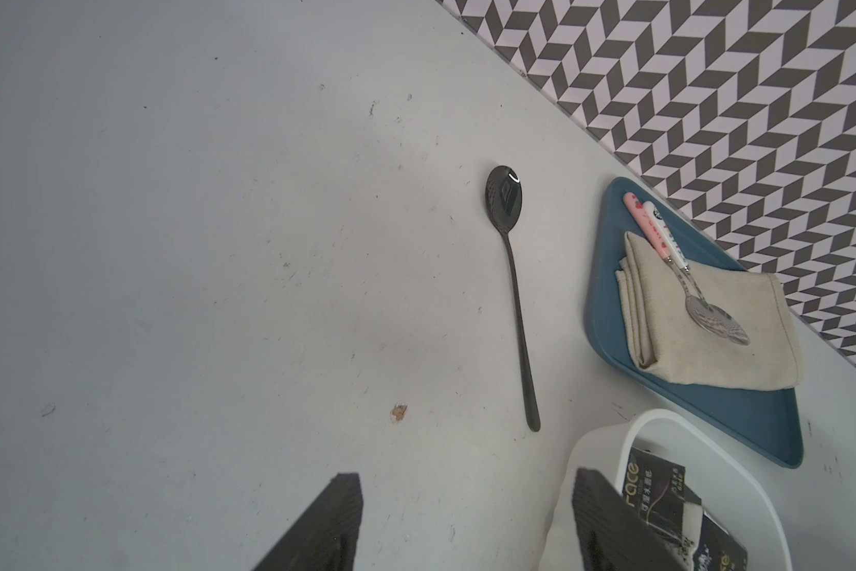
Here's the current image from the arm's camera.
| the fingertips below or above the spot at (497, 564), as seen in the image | Above |
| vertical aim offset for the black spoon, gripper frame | Up by 0.8 cm |
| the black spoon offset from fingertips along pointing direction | 25.3 cm |
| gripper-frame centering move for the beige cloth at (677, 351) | Right by 21.8 cm; down by 11.5 cm |
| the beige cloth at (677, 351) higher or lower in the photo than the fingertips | Higher |
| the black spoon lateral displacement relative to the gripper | Right by 5.4 cm |
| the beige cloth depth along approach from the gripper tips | 19.8 cm |
